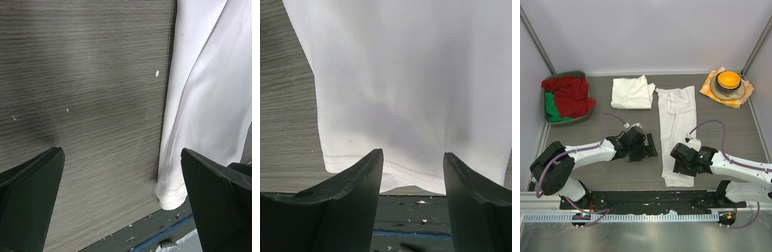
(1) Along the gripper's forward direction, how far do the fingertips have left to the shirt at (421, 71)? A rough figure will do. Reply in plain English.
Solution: 45 mm or so.
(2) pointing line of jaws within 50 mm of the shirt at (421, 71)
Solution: yes
